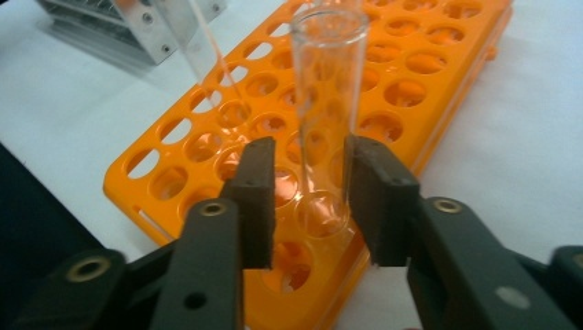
Q: What's the camera's distance to point 285,151?
A: From the lens, point 285,151 is about 12.7cm away.
Q: depth of point 409,70
A: The z-distance from the camera to point 409,70 is 14.0cm.
Q: I'd like the distance from the camera to point 186,85.
A: Measured from the camera, point 186,85 is 25.3cm away.
Q: Point 409,70 from point 186,85, distance?
A: The distance from point 409,70 to point 186,85 is 18.5cm.
Q: Taking 40cm as the threshold, is point 95,158 beyond it from the camera? (Y/N)
A: N.
Q: Where along the depth axis is point 79,129, counting from the camera?
A: The distance between the lens and point 79,129 is 25.1cm.
Q: Distance from point 285,151 to point 315,282?
A: The vector from point 315,282 to point 285,151 has a length of 5.4cm.
